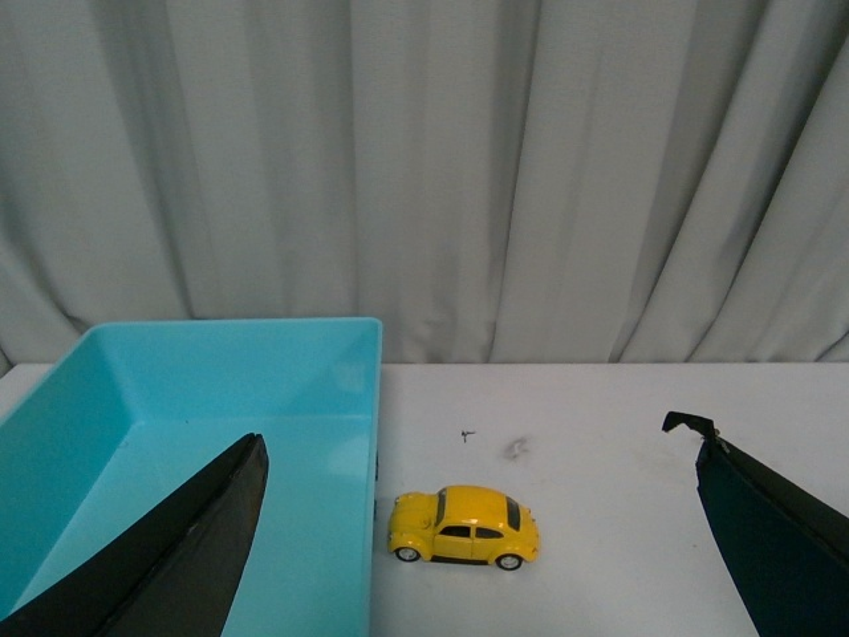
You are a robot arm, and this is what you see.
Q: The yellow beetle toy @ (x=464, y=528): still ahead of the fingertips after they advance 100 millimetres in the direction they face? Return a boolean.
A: True
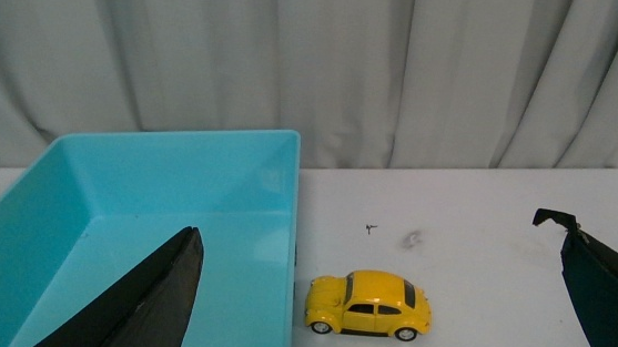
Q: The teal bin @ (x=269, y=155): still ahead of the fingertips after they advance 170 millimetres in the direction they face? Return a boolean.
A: True
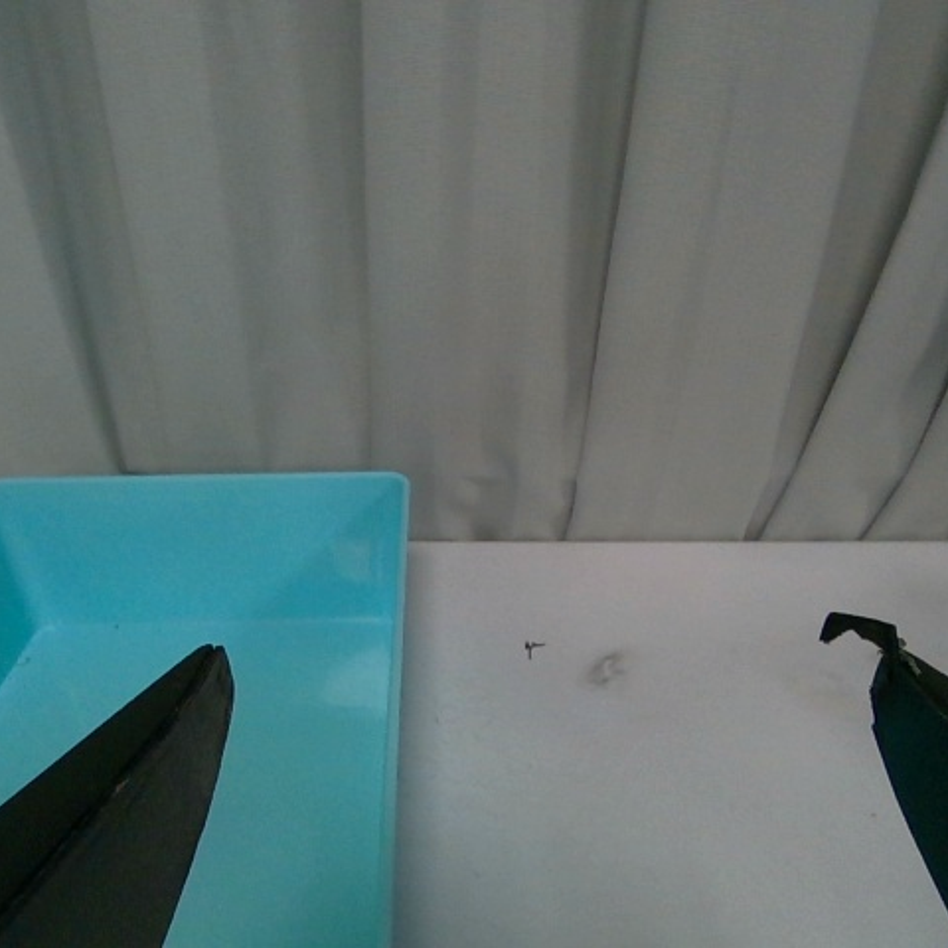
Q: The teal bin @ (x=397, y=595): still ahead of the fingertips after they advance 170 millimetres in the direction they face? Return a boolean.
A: True
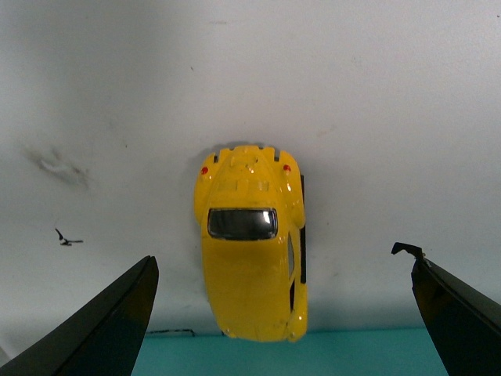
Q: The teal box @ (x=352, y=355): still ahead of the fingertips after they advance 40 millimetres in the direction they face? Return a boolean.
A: False
